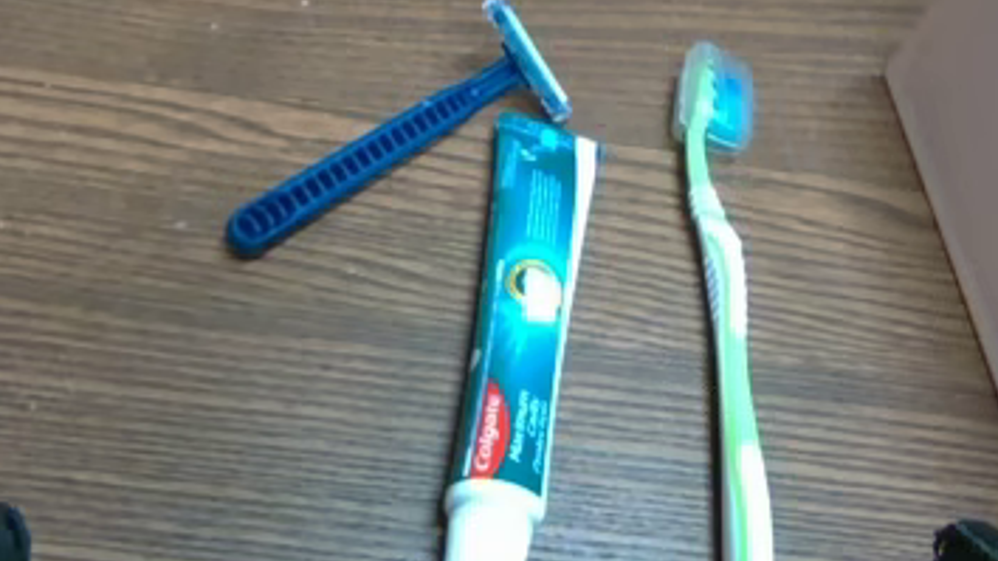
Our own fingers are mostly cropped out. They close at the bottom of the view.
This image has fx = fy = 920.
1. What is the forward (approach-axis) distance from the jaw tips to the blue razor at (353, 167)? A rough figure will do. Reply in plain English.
168 mm from the fingertips.
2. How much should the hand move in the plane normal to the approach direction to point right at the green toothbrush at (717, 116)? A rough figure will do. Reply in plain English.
Move 74 mm right and 25 mm down.
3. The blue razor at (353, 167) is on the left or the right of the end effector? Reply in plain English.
I'm going with left.
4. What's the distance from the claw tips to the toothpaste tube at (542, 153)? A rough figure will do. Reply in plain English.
Something like 180 mm.
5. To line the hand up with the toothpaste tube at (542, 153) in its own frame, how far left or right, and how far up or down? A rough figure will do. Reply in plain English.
It's 16 mm right and 25 mm down in the gripper's frame.
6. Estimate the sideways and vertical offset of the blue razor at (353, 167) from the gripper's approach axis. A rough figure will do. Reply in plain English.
The sideways and vertical offset from the gripper's axis to the blue razor at (353, 167) is 38 mm left and 25 mm down.
